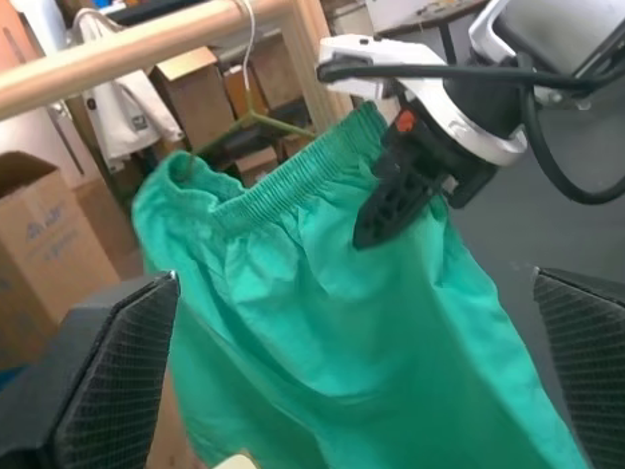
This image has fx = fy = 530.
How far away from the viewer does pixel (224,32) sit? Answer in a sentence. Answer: Measured from the camera, pixel (224,32) is 37.9 centimeters away.
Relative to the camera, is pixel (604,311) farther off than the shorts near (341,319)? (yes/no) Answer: No
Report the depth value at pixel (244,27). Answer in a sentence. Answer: Pixel (244,27) lies at roughly 38.0 centimeters from the camera.
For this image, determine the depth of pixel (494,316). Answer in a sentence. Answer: The distance from the camera to pixel (494,316) is 33.2 centimeters.
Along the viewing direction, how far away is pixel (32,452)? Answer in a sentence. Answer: From where the picture was taken, pixel (32,452) is about 5.7 centimeters away.
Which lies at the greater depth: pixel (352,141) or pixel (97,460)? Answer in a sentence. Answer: Of pixel (352,141) and pixel (97,460), the more remote from the camera is pixel (352,141).
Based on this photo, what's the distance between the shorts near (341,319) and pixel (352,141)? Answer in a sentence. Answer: The direct distance between the shorts near (341,319) and pixel (352,141) works out to 12.6 centimeters.
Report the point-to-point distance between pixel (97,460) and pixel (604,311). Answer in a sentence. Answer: Going straight from pixel (97,460) to pixel (604,311) covers 7.6 centimeters.
